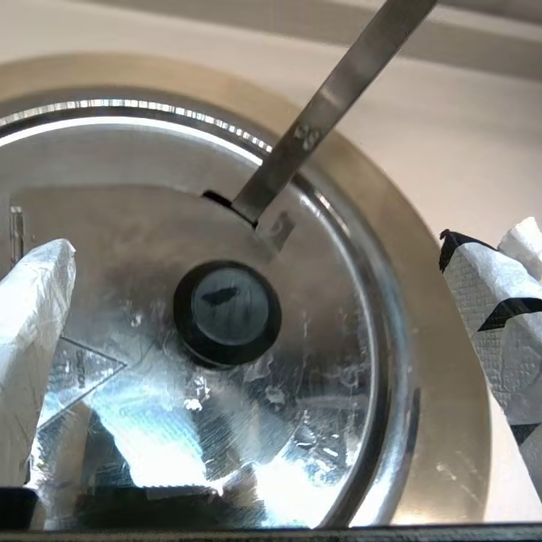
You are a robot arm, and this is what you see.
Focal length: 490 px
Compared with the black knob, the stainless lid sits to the left in the photo.
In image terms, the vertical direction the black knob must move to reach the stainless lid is up.
